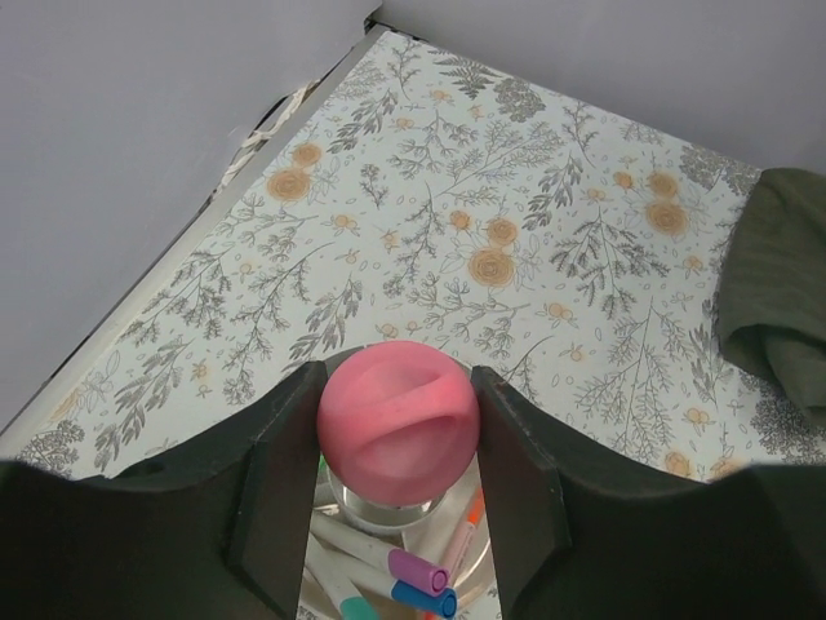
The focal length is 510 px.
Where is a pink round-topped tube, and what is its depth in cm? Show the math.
Position in the image: (400, 407)
Endpoints: (398, 341), (398, 505)
Size in pixels = 505 - 341 = 164 px
True size: about 4.2 cm
Depth = focal length * true size / size in pixels = 510 * 4.2 / 164 = 13.1 cm
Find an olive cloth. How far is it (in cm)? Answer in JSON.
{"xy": [772, 280], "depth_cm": 40.7}
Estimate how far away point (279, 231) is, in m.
0.45
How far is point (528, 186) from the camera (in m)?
0.48
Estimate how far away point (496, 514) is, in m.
0.11
